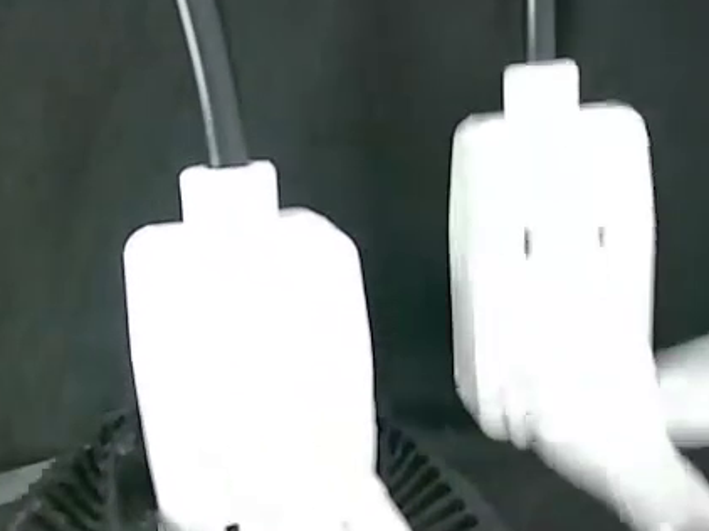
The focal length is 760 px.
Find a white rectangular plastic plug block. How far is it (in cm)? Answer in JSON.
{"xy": [551, 195], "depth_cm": 11.6}
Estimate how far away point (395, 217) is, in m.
0.136
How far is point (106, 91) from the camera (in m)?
0.130
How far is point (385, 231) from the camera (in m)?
0.136
